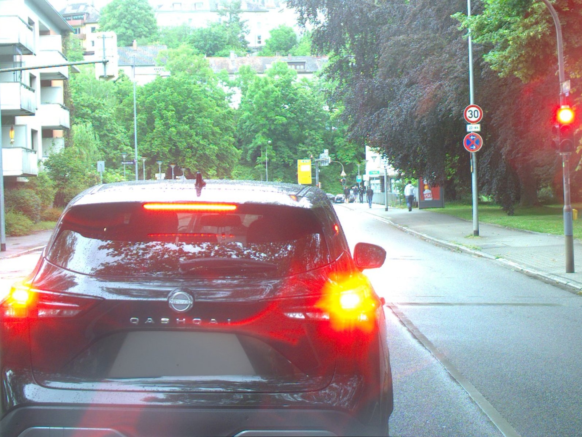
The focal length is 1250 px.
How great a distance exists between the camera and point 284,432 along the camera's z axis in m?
5.08

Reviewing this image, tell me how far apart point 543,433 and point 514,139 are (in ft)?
150

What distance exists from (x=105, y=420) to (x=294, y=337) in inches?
32.9

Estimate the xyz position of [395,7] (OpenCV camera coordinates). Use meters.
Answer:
(5.37, -10.68, 63.70)

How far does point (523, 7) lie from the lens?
32.4m

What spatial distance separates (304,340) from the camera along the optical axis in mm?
5150

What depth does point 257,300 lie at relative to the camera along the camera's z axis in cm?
514

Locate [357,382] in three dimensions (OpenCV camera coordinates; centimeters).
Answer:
(28, 68, 522)

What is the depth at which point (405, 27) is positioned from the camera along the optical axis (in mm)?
56993

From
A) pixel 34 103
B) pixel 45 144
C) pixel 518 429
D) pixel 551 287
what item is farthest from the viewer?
pixel 45 144

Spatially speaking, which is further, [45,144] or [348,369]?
[45,144]

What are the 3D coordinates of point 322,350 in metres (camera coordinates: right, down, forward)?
(0.13, 0.54, 5.12)

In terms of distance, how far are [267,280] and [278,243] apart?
0.17 meters

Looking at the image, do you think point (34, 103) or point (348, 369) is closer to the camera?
point (348, 369)

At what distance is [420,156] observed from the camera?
62452 mm

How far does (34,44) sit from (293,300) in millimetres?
50807

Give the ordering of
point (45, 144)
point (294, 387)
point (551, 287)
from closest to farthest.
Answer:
1. point (294, 387)
2. point (551, 287)
3. point (45, 144)

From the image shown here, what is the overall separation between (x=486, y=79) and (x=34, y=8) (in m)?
21.1

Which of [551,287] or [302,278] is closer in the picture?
[302,278]

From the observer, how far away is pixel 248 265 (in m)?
5.13

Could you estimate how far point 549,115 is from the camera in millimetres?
52259

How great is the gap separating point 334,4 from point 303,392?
5920 centimetres

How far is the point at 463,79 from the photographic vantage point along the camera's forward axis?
146 feet
